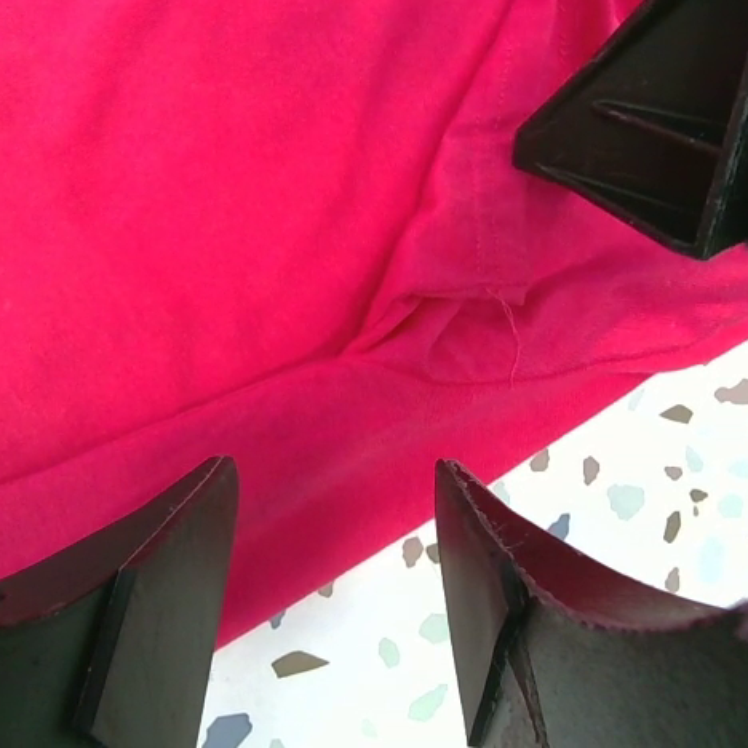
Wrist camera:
Straight-line range from the fingertips to the red cloth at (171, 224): 0.092 metres.
